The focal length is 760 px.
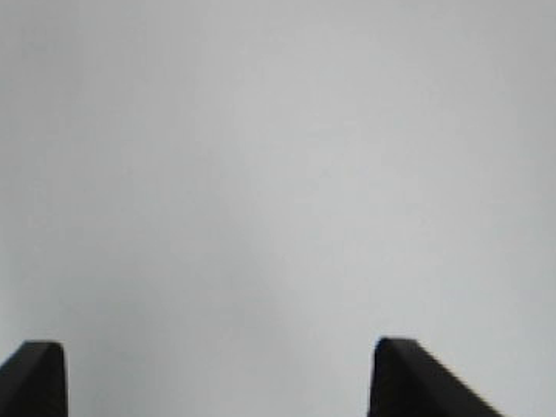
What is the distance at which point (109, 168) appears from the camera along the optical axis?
430mm

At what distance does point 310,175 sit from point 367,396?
0.426 feet

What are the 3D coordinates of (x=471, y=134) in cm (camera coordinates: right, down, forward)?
(12.0, -4.6, 48.8)

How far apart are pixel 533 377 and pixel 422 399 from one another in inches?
15.51

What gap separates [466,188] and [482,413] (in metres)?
0.395

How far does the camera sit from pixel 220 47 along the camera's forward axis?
18.14 inches

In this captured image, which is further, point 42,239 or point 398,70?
point 398,70

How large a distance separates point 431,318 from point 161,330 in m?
0.158

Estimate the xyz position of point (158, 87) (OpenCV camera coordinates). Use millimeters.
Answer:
(-70, -71, 446)

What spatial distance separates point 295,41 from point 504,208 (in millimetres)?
164

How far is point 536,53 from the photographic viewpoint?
51.1cm

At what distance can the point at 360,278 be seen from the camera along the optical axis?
1.482 feet

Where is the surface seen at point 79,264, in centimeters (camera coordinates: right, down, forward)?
(-10.9, 3.1, 41.5)

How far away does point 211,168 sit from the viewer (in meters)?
0.444

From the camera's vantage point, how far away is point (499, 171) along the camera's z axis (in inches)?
19.16

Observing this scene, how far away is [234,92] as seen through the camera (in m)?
0.457

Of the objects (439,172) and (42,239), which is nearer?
(42,239)

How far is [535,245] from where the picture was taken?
0.482 metres

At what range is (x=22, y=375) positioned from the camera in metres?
0.100

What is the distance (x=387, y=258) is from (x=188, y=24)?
0.605 ft
